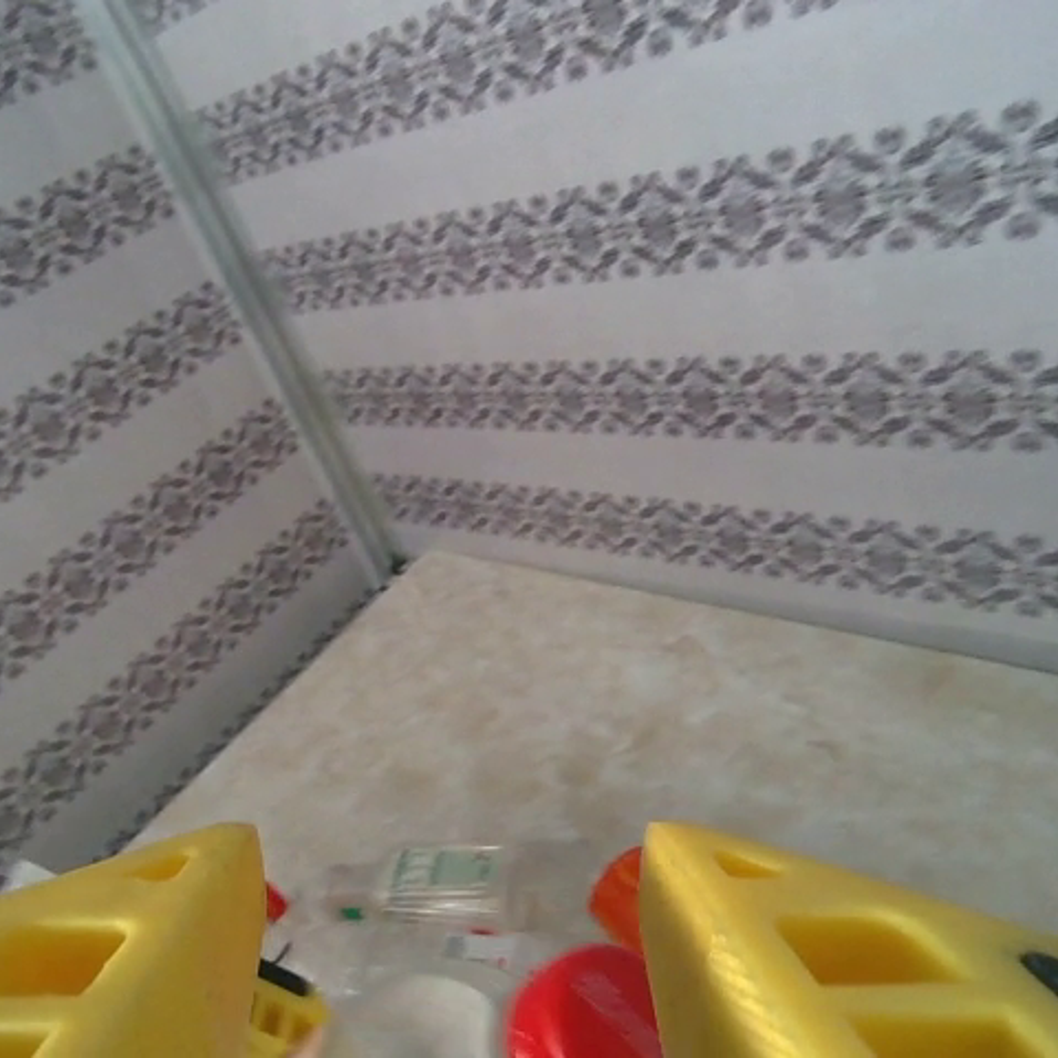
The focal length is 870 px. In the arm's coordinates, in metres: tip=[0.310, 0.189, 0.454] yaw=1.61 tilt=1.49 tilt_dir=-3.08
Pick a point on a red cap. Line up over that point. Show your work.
Red cap: pixel (589, 1003)
Spot straight below the gripper: below the image
Error right in the image ≈ -0.001 m
Error up in the image ≈ 0.024 m
Image right, in the arm's axes = (cos(yaw), sin(yaw)) = (cos(1.61), sin(1.61)) = (-0.039, 0.999)
Image up, in the arm's axes = (-sin(yaw), cos(yaw)) = (-0.999, -0.039)
Move = error right × image right + error up × image up = -0.001 × (-0.039, 0.999) + 0.024 × (-0.999, -0.039) = (-0.024, -0.002) m
New position = tip + move = (0.310, 0.189) + (-0.024, -0.002) = (0.286, 0.187) m
Distance to move = √((-0.024)² + (-0.002)²) = 0.024 m
Lined up to begin with (within 0.02 m)? 0.024 ≥ 0.02, so no
